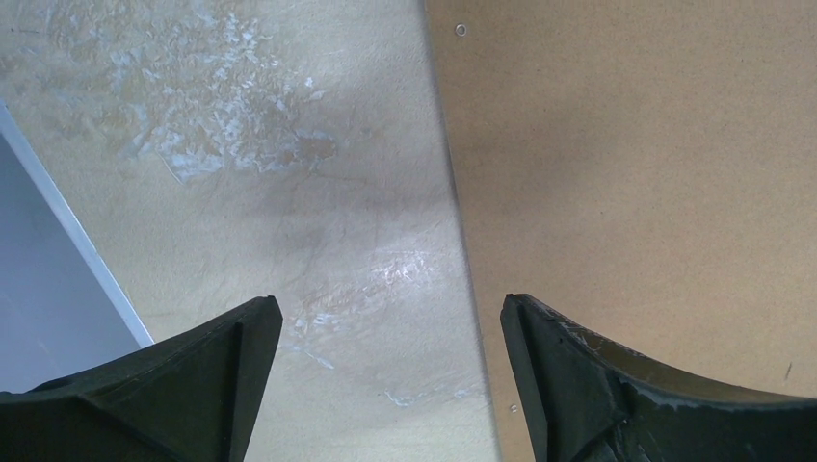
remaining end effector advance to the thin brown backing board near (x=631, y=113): 7.8 cm.
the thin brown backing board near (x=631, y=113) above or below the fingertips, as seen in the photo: Above.
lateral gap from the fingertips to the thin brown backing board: Right: 10.2 cm.
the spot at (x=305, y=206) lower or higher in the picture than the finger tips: Higher.
